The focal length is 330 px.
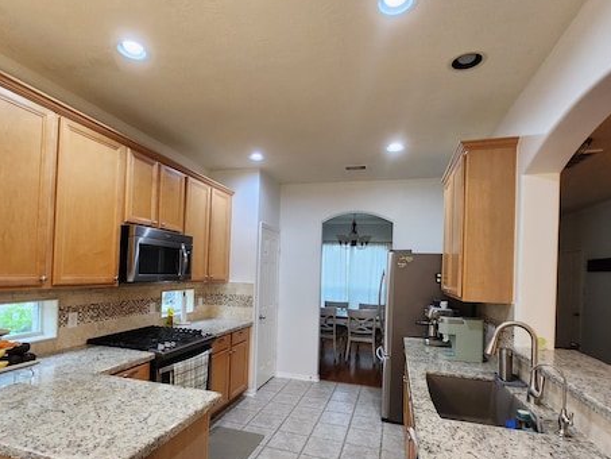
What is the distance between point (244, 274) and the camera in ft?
13.1

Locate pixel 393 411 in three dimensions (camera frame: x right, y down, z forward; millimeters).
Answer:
(891, 1888, 3246)

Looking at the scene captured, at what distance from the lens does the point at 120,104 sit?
8.44ft

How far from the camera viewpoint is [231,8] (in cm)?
163

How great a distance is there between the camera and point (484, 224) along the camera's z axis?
2201mm

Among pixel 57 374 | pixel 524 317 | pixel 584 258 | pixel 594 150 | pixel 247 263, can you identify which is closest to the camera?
pixel 57 374

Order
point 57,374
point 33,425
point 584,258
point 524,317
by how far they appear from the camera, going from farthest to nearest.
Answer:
point 584,258
point 524,317
point 57,374
point 33,425

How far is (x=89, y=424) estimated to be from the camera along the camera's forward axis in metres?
1.13

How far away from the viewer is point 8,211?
5.42 feet

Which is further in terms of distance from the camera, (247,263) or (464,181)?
(247,263)

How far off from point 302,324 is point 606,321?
4.71 metres

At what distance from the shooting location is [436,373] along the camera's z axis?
205 cm

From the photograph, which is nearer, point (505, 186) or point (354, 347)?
point (505, 186)

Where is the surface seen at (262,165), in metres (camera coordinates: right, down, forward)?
(-0.54, -0.74, 4.03)

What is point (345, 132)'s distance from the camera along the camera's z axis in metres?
3.03

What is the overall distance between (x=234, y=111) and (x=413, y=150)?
181 centimetres

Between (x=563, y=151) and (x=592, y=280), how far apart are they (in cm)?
518

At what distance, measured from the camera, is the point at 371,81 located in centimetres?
223

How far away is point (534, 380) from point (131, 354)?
2387 millimetres

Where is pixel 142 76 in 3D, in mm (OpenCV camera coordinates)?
(-1065, -969, 2178)

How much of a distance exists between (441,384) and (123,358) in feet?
6.83

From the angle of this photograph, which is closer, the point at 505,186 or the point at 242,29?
the point at 242,29

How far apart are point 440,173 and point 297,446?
339 cm
